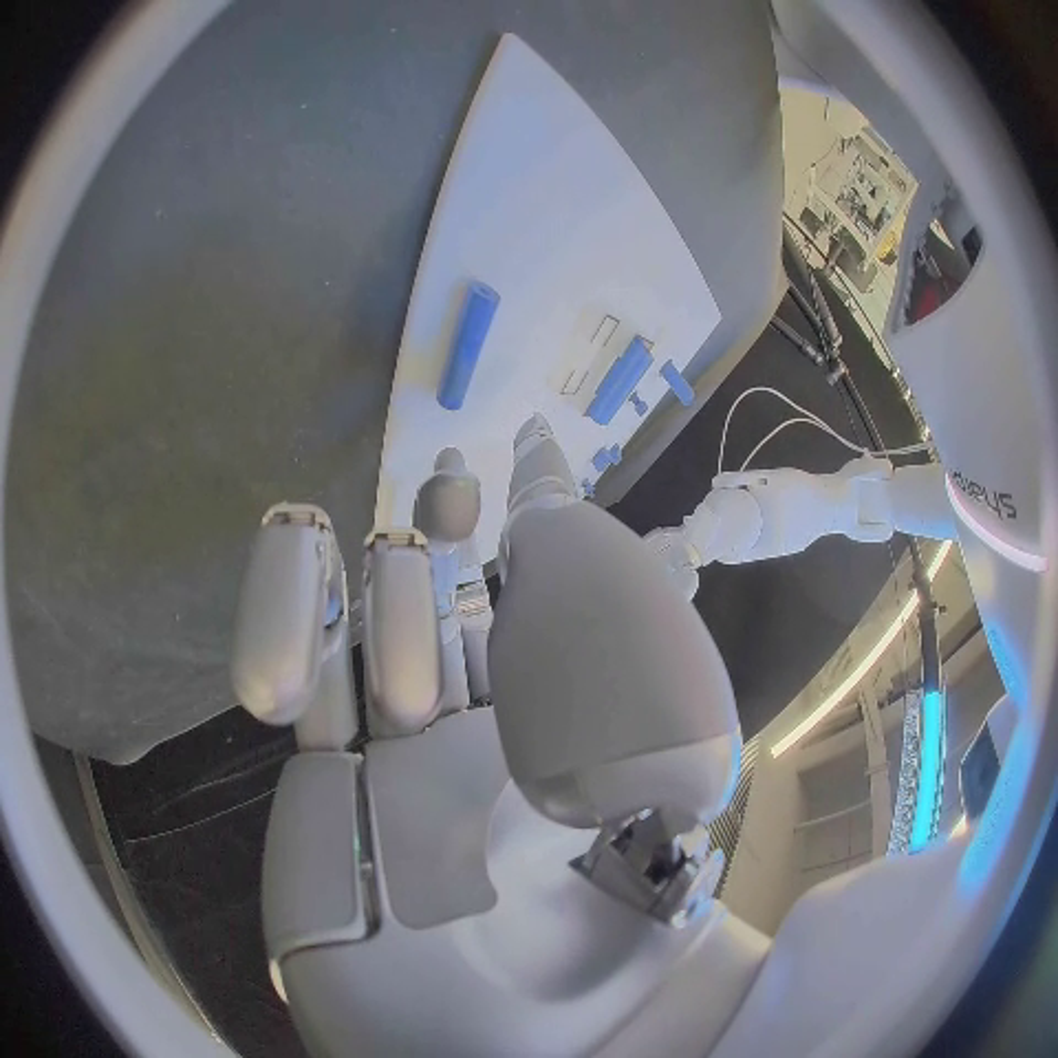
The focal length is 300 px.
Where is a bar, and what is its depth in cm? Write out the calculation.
Location: (466, 344)
Edge pixels: (452, 408), (485, 284)
Size in the image = √((485 − 452)² + (408 − 284)²) = 128 px
Real size ≈ 4.9 cm
Depth = focal length × real size / size in the image = 300 × 4.9 / 128 = 11.5 cm
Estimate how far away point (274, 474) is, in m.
0.112
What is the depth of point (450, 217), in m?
0.082
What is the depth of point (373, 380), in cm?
11.9
